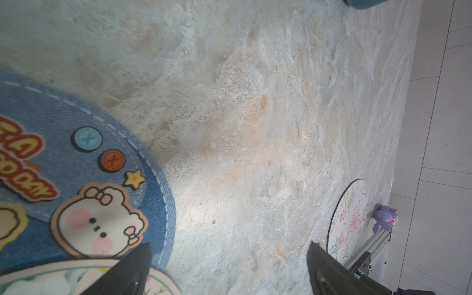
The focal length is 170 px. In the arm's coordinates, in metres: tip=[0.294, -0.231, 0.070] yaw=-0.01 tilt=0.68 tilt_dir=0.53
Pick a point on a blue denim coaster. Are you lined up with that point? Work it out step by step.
Blue denim coaster: at (76, 166)
Spot straight below the gripper: (193, 205)
Offset right in the picture ≈ -0.070 m
Offset up in the picture ≈ 0.043 m
Picture right, in the arm's axes = (cos(yaw), sin(yaw)) = (cos(-0.01), sin(-0.01)) = (1.000, -0.010)
Picture up, in the arm's axes = (-sin(yaw), cos(yaw)) = (0.010, 1.000)
Move = offset right × picture right + offset up × picture up = -0.070 × (1.000, -0.010) + 0.043 × (0.010, 1.000) = (-0.070, 0.044) m
Target = tip + move = (0.294, -0.231) + (-0.070, 0.044) = (0.224, -0.187) m
Distance to move = √((-0.070)² + 0.044²) = 0.083 m
Lined up (within 0.02 m)? 0.083 ≥ 0.02, so no
